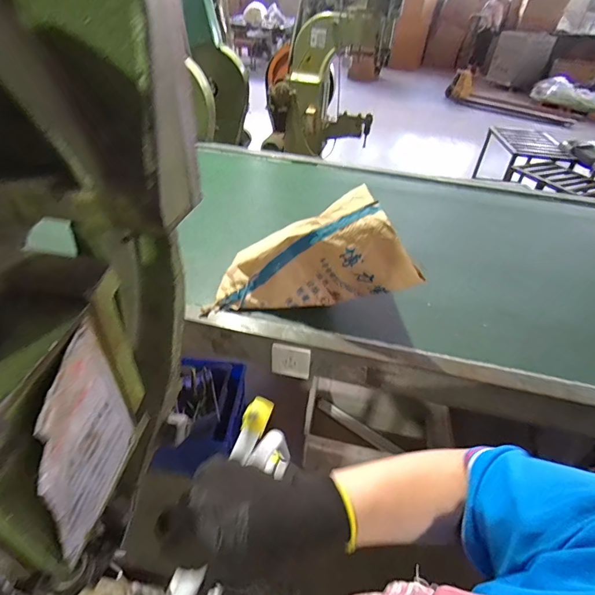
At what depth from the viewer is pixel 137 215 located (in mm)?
210

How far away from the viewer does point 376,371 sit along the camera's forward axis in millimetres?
846

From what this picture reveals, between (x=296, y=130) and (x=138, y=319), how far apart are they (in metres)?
2.493

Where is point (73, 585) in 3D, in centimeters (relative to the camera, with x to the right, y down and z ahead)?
(-13.1, 16.9, 22.5)

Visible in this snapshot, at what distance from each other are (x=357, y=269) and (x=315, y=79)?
1.846 meters

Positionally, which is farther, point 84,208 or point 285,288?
point 285,288

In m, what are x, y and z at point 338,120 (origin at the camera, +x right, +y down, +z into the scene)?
(0.267, -1.139, 2.474)

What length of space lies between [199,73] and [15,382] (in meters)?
1.906

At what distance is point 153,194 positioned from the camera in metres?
0.201

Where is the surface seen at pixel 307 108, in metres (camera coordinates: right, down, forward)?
(0.057, -1.135, 2.306)

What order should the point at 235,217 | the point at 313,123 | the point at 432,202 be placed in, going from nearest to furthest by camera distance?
1. the point at 235,217
2. the point at 432,202
3. the point at 313,123

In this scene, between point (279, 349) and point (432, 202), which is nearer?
point (279, 349)

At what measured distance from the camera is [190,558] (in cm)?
28.1

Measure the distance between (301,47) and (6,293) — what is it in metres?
2.603

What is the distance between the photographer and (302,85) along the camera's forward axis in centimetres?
217.1

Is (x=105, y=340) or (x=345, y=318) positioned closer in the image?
(x=105, y=340)

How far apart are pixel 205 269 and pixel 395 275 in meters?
0.528

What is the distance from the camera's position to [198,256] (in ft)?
3.701

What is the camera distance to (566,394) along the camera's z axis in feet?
2.562

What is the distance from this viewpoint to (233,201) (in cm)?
147.3

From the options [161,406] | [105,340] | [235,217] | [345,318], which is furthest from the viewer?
[235,217]

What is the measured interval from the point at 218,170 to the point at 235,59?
1.042 m

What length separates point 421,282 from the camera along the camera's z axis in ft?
2.593
